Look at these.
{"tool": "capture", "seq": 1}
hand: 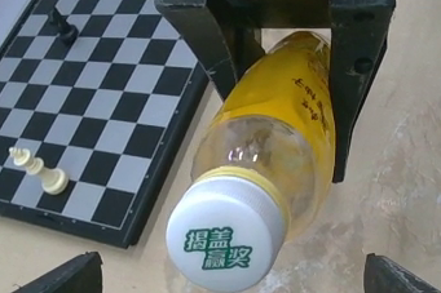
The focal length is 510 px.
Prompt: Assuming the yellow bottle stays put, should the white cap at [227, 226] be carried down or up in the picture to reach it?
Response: Up.

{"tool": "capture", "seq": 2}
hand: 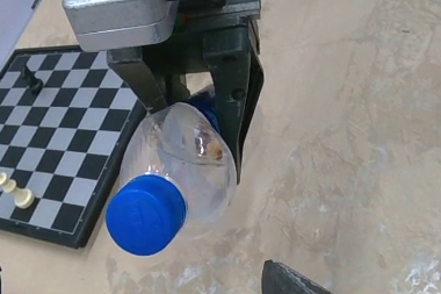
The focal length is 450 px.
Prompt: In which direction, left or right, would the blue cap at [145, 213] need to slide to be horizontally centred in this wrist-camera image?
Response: Right.

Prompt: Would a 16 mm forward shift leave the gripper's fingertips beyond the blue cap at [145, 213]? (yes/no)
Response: No.

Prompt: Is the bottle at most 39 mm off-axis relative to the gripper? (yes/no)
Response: Yes.

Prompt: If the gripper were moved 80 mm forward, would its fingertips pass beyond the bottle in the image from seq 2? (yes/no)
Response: Yes.

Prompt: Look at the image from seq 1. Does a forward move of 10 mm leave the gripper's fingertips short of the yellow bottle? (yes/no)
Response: Yes.

